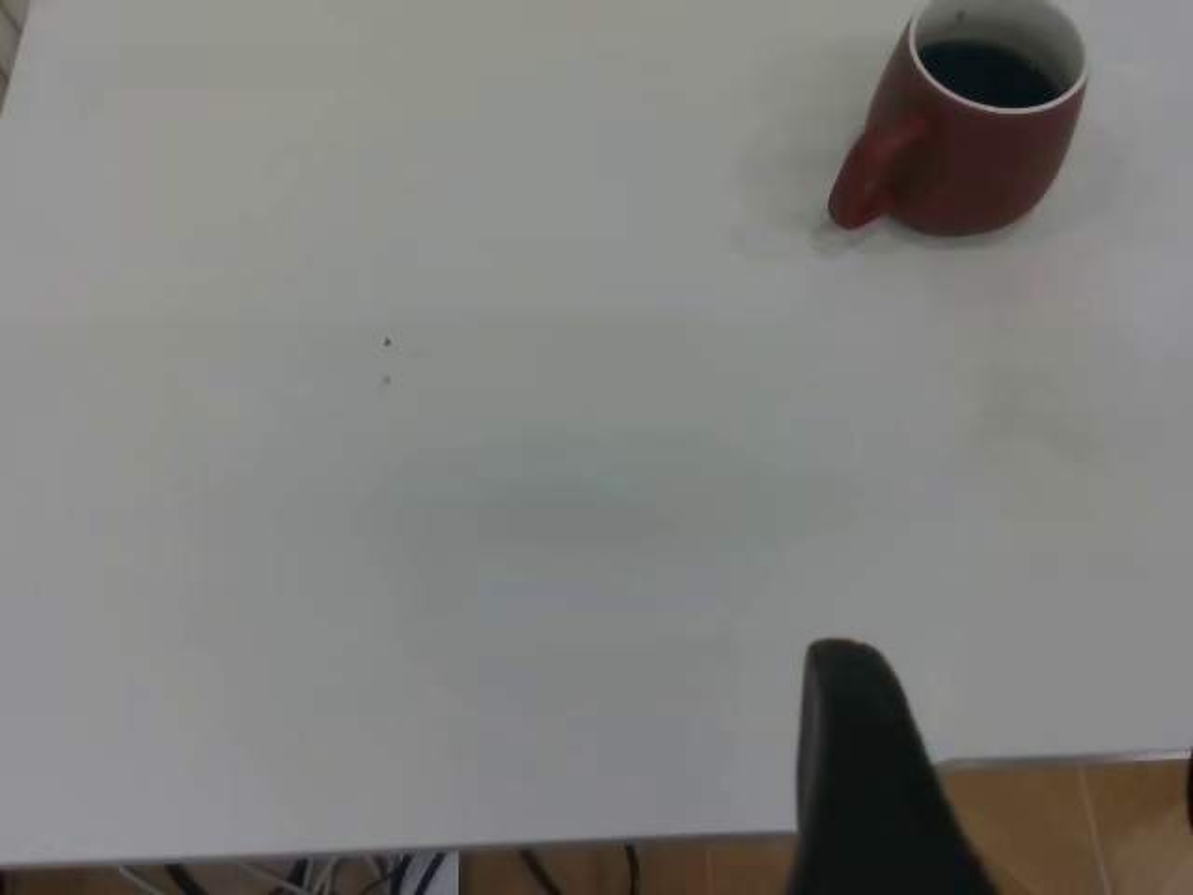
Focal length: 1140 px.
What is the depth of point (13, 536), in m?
0.52
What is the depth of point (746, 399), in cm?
52.7
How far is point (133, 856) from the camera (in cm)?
45.7
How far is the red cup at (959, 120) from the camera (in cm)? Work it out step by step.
Real size ≈ 8.9 cm
Edge pixels: (878, 84), (1060, 165)
Size in pixels = √((1060 − 878)² + (165 − 84)²) = 199 px
Depth = focal length × real size / size in pixels = 1140 × 8.9 / 199 = 51.0 cm
